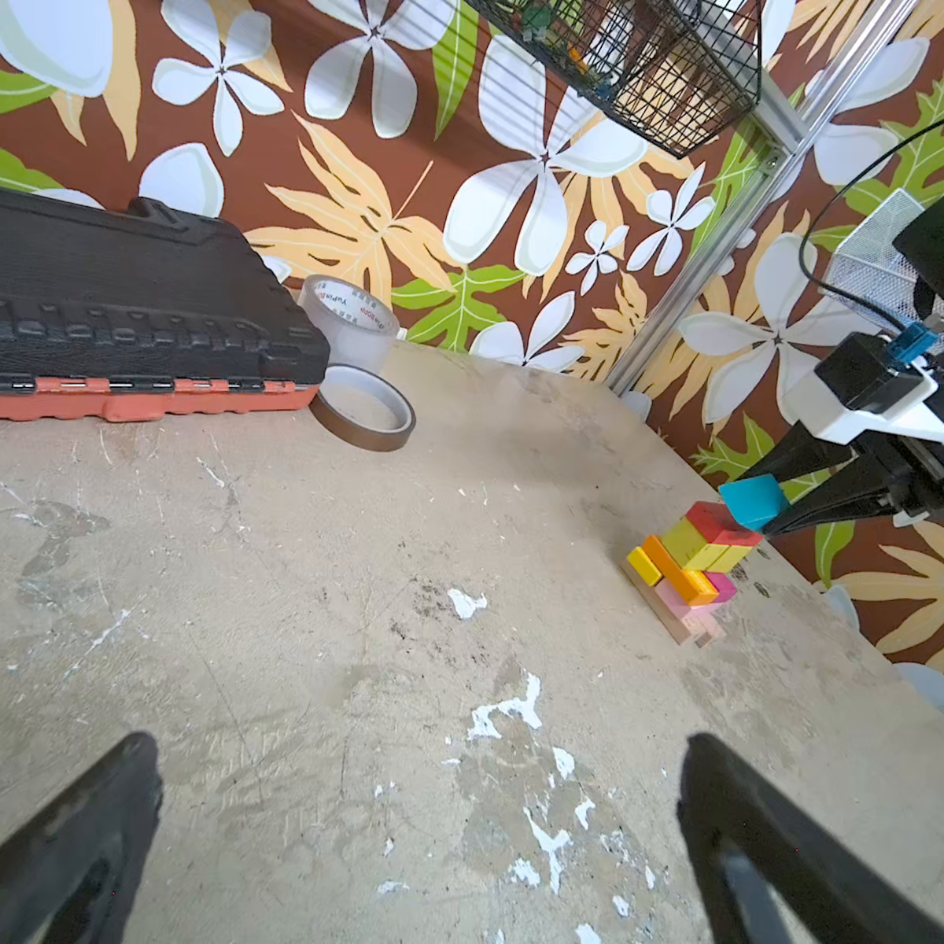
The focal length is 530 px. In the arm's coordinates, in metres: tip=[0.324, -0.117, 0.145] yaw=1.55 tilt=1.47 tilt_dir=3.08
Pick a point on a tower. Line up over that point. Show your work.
Tower: pixel (692, 563)
Spot straight below the gripper: below the picture
Offset right in the picture ≈ 0.274 m
Offset up in the picture ≈ 0.251 m
Picture right, in the arm's axes = (cos(yaw), sin(yaw)) = (cos(1.55), sin(1.55)) = (0.021, 1.000)
Picture up, in the arm's axes = (-sin(yaw), cos(yaw)) = (-1.000, 0.021)
Move = offset right * picture right + offset up * picture up = 0.274 * (0.021, 1.000) + 0.251 * (-1.000, 0.021) = (-0.245, 0.279) m
New position = tip + move = (0.324, -0.117) + (-0.245, 0.279) = (0.079, 0.162) m
Length of the move = sqrt((-0.245)^2 + 0.279^2) = 0.371 m
Lined up already (within 0.02 m)? 0.371 >= 0.02, so no
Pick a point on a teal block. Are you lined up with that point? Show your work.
Teal block: pixel (754, 500)
Spot straight below the gripper: below the picture
Offset right in the picture ≈ 0.266 m
Offset up in the picture ≈ 0.242 m
Picture right, in the arm's axes = (cos(yaw), sin(yaw)) = (cos(1.55), sin(1.55)) = (0.021, 1.000)
Picture up, in the arm's axes = (-sin(yaw), cos(yaw)) = (-1.000, 0.021)
Move = offset right * picture right + offset up * picture up = 0.266 * (0.021, 1.000) + 0.242 * (-1.000, 0.021) = (-0.236, 0.271) m
New position = tip + move = (0.324, -0.117) + (-0.236, 0.271) = (0.088, 0.154) m
Length of the move = sqrt((-0.236)^2 + 0.271^2) = 0.359 m
Lined up (within 0.02 m)? 0.359 >= 0.02, so no
